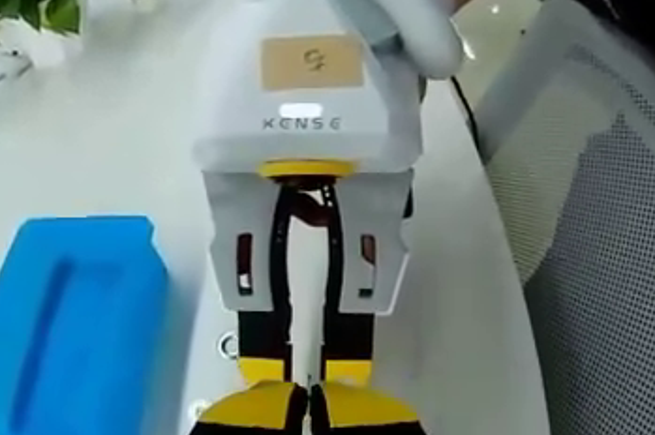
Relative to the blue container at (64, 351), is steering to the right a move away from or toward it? Away from.
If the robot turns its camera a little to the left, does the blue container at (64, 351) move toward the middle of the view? Yes.
